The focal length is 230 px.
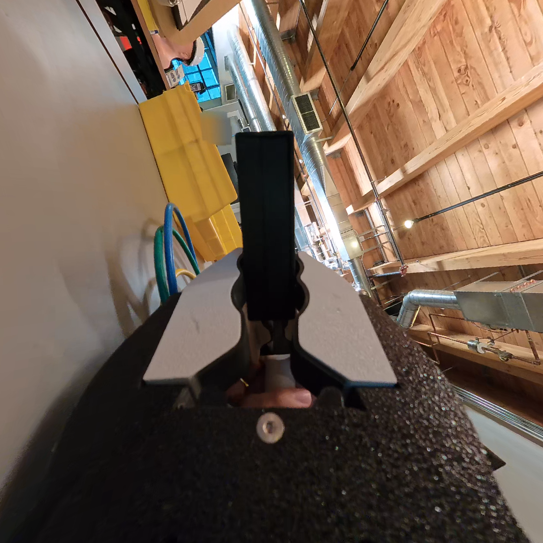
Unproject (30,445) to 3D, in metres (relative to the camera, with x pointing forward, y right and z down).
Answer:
(0.058, -0.061, 0.044)

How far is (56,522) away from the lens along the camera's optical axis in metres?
0.038

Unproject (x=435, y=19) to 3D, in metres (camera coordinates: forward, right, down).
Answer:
(2.242, 1.619, -2.484)

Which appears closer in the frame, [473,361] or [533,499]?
[533,499]

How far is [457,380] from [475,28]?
3928 mm

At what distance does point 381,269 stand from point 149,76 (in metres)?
3.945

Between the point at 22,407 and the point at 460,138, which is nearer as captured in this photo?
the point at 22,407

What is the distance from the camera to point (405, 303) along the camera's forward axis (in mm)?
3083

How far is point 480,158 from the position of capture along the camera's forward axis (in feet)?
7.629

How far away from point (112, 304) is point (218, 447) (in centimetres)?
9.9

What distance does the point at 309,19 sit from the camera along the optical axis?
3125 mm

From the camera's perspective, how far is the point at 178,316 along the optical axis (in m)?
0.082

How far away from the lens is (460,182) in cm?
260.4

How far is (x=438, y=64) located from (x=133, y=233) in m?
3.545

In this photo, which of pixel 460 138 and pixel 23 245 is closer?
pixel 23 245

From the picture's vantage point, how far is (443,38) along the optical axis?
2.241 metres

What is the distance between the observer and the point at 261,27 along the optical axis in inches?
155.21

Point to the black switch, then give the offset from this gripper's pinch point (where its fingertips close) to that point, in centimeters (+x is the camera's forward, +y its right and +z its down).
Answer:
(265, 211), offset (-4.3, -0.2, -1.6)
